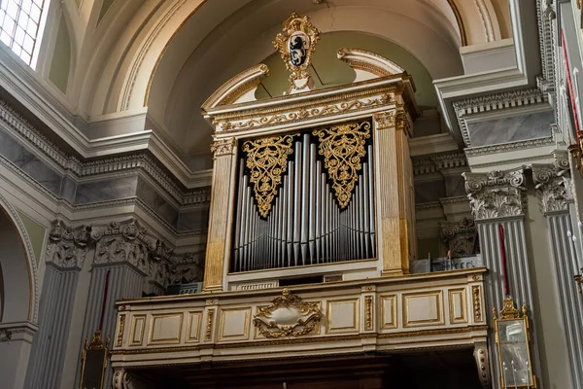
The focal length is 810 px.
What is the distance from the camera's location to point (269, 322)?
11070 mm

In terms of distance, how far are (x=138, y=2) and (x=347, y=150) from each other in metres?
4.87

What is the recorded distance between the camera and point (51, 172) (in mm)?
12797

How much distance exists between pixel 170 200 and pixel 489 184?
568cm

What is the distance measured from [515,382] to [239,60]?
8.45m

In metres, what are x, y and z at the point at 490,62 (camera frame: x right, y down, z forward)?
(2.88, -1.91, 11.67)

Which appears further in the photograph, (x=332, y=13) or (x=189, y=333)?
(x=332, y=13)

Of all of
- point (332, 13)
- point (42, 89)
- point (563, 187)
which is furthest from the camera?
point (332, 13)

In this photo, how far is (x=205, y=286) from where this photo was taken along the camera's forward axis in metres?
12.0

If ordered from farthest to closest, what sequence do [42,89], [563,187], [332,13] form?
1. [332,13]
2. [42,89]
3. [563,187]

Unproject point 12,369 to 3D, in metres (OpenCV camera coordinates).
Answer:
(-4.00, 2.50, 11.54)

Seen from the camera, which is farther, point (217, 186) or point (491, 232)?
point (217, 186)

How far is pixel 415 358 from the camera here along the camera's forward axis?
10.9 metres

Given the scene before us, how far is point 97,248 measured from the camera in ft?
41.5

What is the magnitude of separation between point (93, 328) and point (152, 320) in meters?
1.00

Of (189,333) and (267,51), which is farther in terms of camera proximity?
(267,51)

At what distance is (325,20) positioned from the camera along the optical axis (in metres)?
15.2

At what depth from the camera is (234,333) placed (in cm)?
1123

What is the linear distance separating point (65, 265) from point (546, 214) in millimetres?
7231

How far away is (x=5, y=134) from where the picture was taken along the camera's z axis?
11797 mm

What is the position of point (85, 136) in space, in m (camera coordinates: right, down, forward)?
(-3.37, -0.94, 13.16)

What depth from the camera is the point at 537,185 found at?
35.2ft

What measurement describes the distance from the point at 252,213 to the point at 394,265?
251 cm
